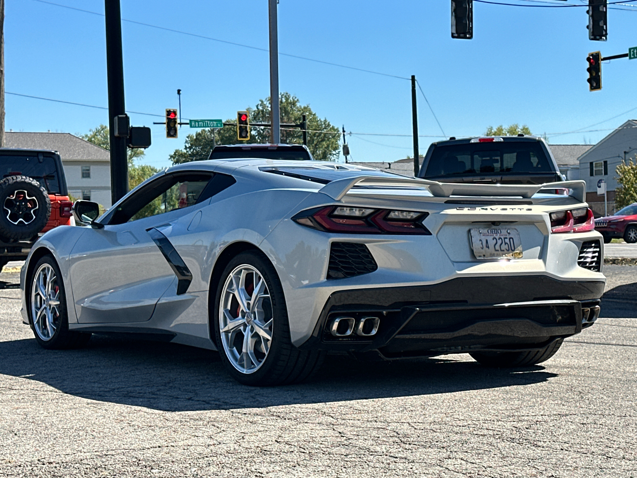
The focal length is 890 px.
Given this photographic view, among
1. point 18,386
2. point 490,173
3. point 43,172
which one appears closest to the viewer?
point 18,386

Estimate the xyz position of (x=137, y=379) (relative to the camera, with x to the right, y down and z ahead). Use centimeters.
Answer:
(-109, 84, 536)

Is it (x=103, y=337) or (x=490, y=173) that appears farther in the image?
(x=490, y=173)

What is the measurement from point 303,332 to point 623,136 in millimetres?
69792

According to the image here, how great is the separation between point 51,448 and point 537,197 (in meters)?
3.09

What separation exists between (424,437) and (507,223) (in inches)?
65.0

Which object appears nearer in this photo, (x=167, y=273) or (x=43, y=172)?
(x=167, y=273)

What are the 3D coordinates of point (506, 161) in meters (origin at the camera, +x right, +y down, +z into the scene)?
(2.54, -1.04, 12.07)

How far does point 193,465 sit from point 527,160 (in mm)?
9350

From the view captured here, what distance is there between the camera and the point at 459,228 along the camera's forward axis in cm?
484

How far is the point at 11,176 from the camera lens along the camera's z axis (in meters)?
12.7

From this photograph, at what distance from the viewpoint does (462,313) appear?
4.82m

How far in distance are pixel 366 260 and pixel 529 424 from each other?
3.89 feet

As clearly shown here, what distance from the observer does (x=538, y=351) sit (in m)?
5.68

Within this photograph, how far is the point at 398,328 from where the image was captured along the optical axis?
4.64m

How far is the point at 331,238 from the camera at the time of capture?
182 inches

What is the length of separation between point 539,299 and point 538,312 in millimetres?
87

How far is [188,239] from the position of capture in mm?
5520

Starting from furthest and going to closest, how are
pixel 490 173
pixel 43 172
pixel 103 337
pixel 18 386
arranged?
pixel 43 172 > pixel 490 173 > pixel 103 337 > pixel 18 386

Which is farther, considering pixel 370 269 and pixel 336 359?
pixel 336 359

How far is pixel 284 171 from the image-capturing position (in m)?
5.54

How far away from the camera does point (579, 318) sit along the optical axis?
5164 mm

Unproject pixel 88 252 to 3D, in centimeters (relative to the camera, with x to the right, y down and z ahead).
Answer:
(-168, 10, 651)
